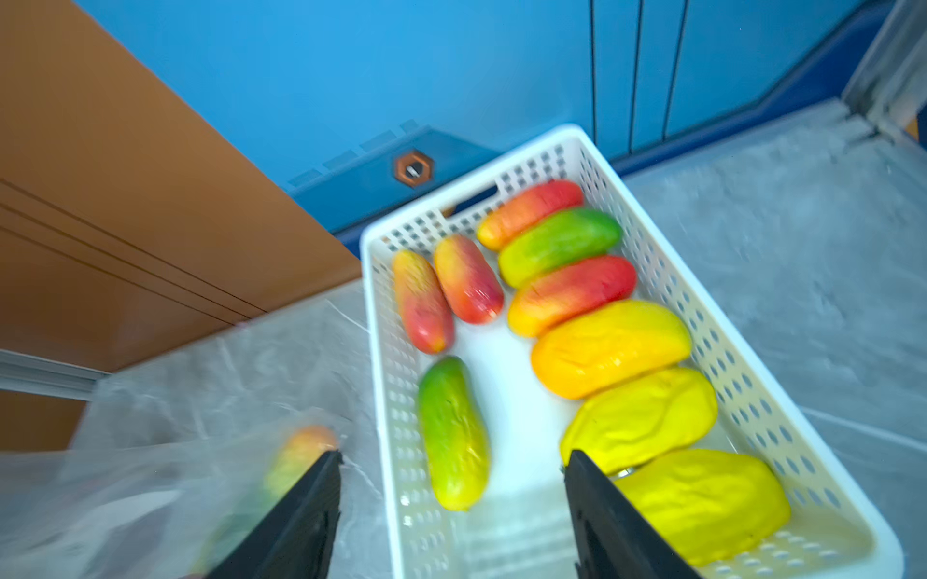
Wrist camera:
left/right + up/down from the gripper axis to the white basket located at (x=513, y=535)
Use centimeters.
right by 4.7; down by 20.6
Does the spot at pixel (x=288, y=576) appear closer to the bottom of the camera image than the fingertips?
yes
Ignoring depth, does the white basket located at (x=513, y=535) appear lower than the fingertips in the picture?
yes
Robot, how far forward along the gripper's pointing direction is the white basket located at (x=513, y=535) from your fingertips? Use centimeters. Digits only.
9.1
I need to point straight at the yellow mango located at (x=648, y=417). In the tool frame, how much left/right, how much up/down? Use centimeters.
right by 13.7; down by 9.5
